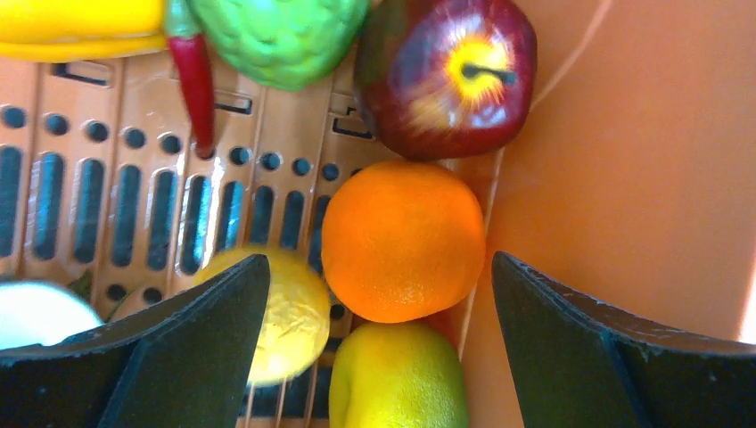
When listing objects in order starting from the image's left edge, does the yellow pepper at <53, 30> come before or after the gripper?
before

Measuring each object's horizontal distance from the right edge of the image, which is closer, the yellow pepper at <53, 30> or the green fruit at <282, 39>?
the green fruit

